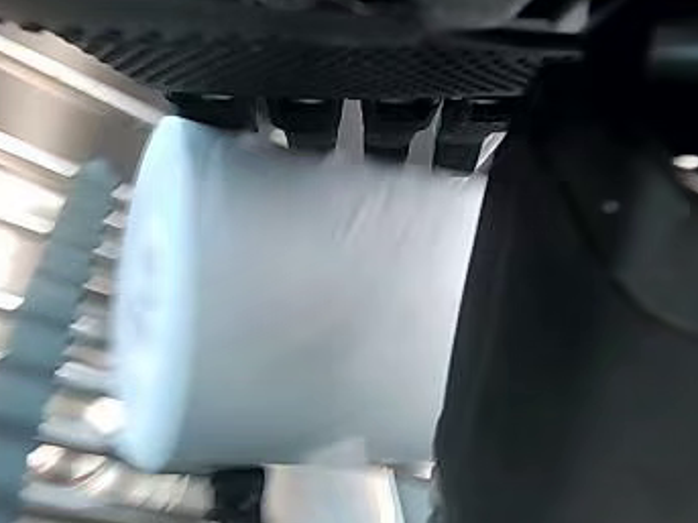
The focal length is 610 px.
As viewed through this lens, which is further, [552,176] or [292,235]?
[292,235]

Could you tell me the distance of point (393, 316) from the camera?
11.0 cm

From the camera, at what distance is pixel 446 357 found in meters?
0.111

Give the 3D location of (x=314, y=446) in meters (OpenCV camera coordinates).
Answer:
(-0.006, 0.034, 0.113)

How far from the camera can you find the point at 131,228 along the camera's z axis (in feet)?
0.480

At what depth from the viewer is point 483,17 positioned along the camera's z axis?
0.181ft

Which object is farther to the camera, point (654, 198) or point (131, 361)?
point (131, 361)

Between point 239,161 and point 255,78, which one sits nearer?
point 255,78

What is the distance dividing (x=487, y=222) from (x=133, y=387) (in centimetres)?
9.5

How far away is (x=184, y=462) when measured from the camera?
11.7 cm

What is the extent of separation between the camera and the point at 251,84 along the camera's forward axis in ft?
0.273

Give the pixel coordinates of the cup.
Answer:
(292, 314)

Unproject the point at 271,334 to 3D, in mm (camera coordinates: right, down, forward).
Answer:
(-14, 13, 110)

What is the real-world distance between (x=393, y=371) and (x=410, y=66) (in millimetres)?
59

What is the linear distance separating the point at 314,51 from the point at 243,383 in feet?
0.211

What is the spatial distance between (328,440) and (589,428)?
0.227 feet

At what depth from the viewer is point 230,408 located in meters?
0.112

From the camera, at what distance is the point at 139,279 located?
0.136 meters
